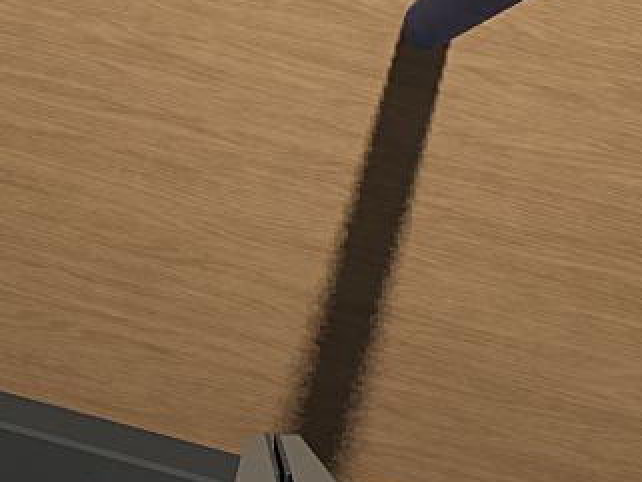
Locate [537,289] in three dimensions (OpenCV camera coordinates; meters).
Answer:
(0.403, 0.096, 1.238)

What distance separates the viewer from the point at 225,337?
3.920 ft

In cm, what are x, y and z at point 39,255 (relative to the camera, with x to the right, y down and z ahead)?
(-57.5, 2.6, 113.0)

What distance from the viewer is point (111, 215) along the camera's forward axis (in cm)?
113.2

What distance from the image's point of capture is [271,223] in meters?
1.167

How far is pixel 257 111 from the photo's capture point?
113.1 centimetres

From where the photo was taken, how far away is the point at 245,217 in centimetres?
116.0

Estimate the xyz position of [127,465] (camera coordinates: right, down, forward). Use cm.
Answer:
(-8.5, 9.8, 24.4)

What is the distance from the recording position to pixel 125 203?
1.132 m

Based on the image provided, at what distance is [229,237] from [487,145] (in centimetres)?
50.6

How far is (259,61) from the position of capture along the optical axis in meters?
1.117

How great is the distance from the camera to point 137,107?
1.106 meters

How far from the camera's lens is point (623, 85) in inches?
46.86
